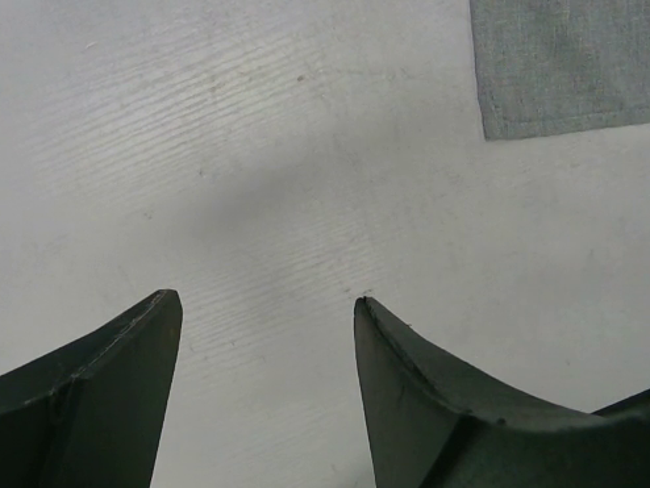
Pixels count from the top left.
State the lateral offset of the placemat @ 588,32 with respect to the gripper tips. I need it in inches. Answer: 7 in to the right
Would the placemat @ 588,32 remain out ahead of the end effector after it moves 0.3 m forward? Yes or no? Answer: no
